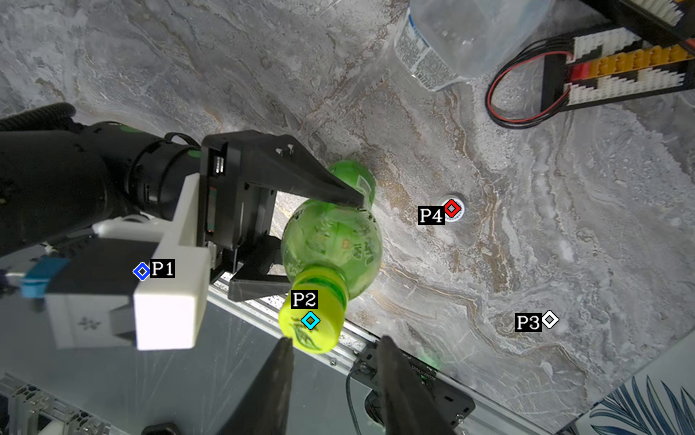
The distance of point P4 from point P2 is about 25.5 cm.
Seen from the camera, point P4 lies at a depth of 30.3 cm.
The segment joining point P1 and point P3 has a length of 46.7 cm.
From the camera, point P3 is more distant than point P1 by 24.7 cm.
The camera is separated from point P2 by 10.5 cm.
